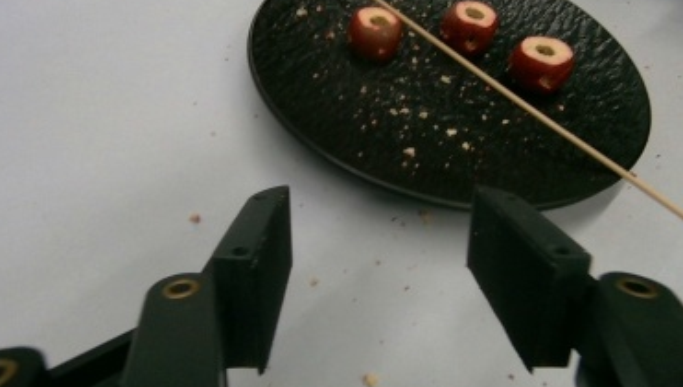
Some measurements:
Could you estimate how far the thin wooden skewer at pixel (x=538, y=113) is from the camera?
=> Estimated at 200 millimetres.
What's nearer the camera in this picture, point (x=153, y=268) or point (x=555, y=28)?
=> Point (x=153, y=268) sits closer.
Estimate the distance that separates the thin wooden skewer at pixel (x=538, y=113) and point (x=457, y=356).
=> 127 millimetres or so.
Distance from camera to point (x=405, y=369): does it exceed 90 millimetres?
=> yes
